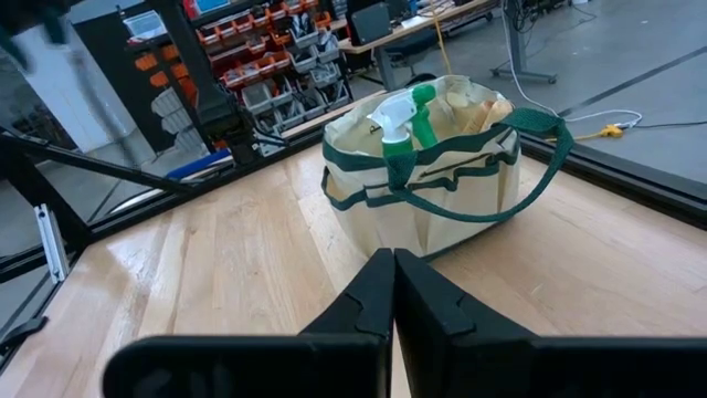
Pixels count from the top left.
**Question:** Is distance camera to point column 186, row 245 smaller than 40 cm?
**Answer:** No.

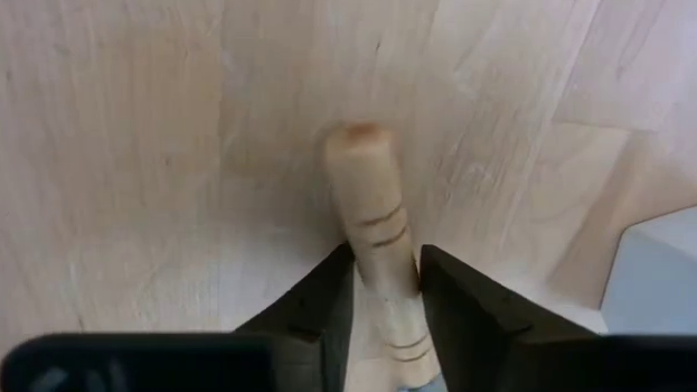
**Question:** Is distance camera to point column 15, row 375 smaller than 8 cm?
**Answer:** Yes.

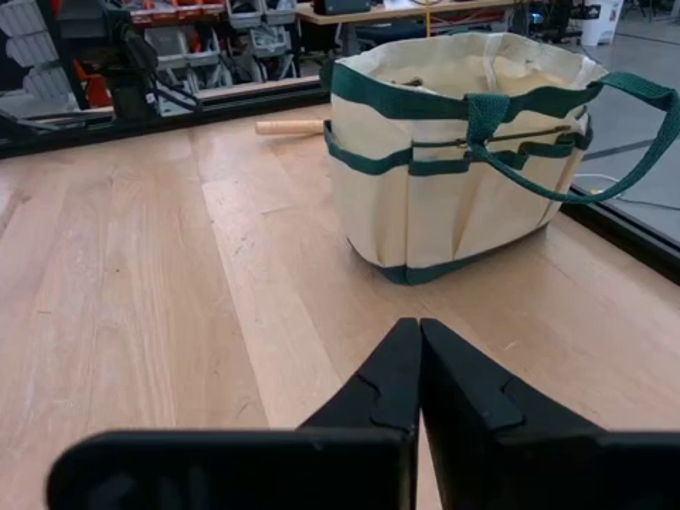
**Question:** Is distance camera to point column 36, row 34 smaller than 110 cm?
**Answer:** No.

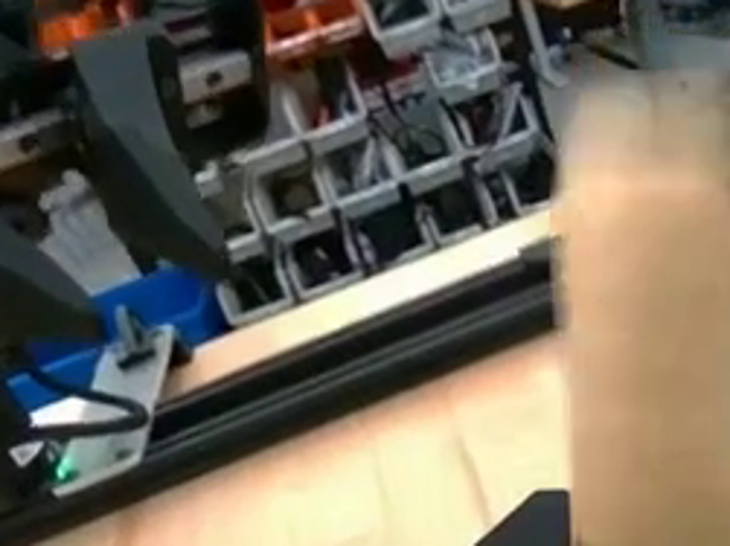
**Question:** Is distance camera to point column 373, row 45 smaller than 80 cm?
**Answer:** No.

